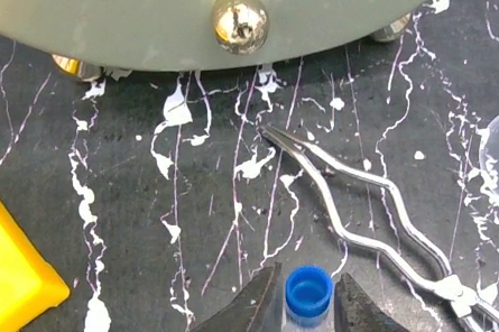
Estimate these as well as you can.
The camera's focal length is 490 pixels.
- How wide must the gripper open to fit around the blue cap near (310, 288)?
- 1.2 cm
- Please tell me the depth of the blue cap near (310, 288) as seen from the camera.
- 13.4 cm
